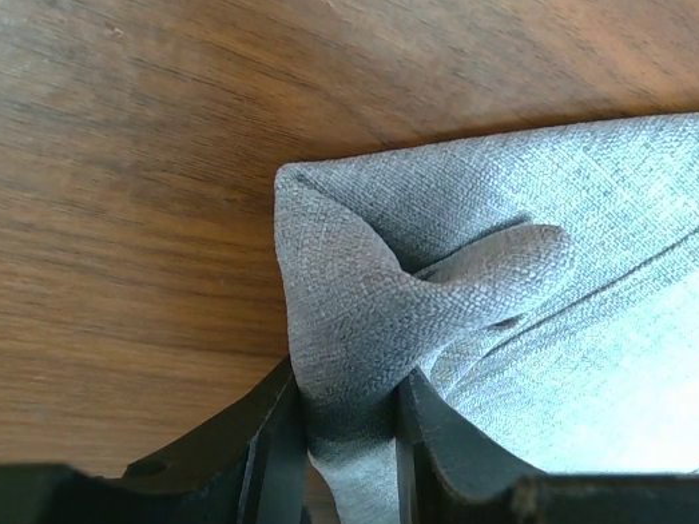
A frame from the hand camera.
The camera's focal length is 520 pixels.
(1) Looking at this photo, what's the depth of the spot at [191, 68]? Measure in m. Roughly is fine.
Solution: 0.10 m
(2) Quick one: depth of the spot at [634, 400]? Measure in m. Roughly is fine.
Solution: 0.20 m
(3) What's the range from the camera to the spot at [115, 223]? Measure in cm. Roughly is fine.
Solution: 12 cm
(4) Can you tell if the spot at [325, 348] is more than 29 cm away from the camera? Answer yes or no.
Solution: no
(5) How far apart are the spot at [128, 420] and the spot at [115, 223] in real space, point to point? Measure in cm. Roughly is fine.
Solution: 7 cm
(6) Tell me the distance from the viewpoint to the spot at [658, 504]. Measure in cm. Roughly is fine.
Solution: 3 cm
